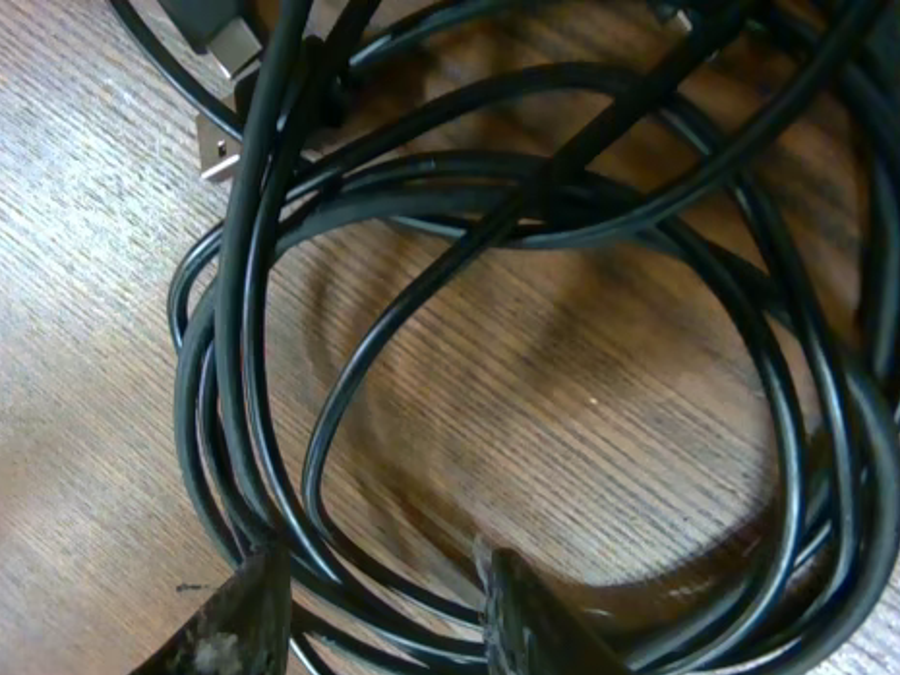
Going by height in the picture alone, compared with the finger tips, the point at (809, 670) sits lower.
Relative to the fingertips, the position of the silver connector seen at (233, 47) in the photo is higher.
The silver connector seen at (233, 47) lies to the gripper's left.
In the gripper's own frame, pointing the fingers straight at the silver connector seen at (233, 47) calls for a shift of 27 mm to the left and 73 mm up.
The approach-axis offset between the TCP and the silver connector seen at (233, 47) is 44 mm.
